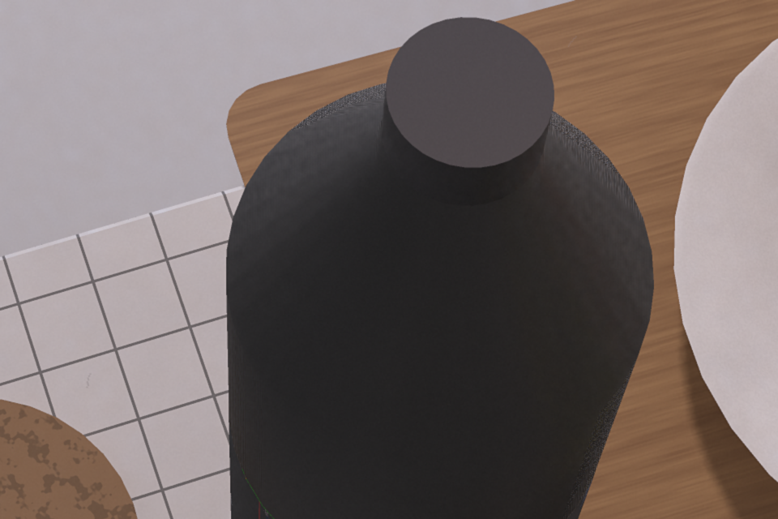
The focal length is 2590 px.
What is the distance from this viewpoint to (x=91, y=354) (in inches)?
30.23

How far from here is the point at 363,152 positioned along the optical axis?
48.5cm

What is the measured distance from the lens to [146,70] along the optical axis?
5.047 feet

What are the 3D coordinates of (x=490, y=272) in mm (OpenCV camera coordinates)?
(19, 2, 482)

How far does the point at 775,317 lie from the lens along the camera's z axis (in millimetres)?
773

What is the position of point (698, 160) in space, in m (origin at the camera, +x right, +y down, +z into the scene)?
(0.093, -0.030, 0.782)

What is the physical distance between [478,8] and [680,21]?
2.456 feet

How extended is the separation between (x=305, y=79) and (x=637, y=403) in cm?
14.6

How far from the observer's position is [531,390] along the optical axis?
0.504m

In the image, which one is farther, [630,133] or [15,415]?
[630,133]

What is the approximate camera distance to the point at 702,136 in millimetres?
785

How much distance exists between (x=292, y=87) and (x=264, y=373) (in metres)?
0.299

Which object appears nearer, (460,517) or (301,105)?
(460,517)

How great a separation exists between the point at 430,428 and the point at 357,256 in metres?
0.040

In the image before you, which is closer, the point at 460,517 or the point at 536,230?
the point at 536,230

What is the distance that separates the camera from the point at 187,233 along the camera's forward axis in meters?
0.785

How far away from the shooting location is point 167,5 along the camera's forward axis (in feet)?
5.108

